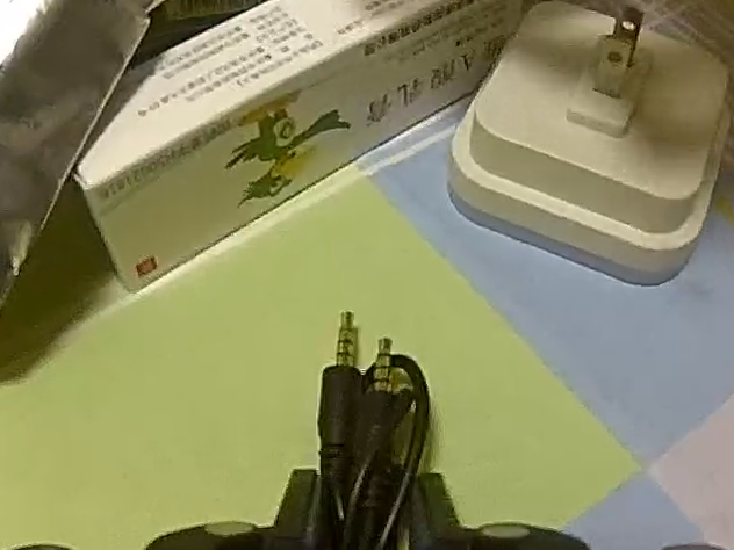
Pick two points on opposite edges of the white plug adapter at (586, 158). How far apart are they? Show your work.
Physical size ≈ 5.7 cm
Opposite edges: (550, 251), (641, 23)
Size in pixels = √((641 − 550)² + (251 − 23)²) = 245 px
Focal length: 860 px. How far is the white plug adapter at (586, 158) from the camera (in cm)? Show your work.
Depth = focal length × physical size ÷ size in pixels = 860 × 5.7 ÷ 245 = 20.0 cm
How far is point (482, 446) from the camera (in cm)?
17.3
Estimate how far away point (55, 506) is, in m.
0.163
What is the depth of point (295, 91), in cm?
18.2
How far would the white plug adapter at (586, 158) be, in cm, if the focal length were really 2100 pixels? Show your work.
Depth = focal length × physical size ÷ size in pixels = 2100 × 5.7 ÷ 245 = 48.9 cm
